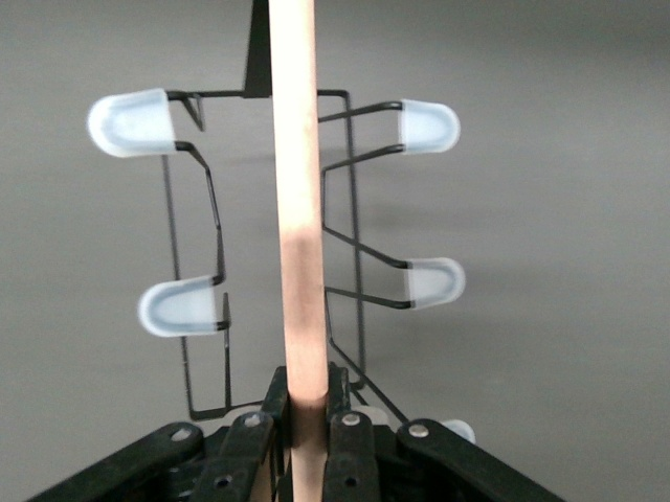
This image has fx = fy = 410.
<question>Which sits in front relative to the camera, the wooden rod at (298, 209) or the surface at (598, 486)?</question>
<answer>wooden rod at (298, 209)</answer>
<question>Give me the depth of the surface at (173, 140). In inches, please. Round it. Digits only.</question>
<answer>5</answer>
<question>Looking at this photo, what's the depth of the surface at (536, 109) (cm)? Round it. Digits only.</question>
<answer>45</answer>
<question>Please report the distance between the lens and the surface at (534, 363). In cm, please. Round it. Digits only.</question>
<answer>50</answer>
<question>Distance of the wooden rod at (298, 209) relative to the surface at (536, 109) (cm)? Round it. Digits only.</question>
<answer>43</answer>
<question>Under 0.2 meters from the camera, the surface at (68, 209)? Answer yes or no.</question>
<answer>no</answer>
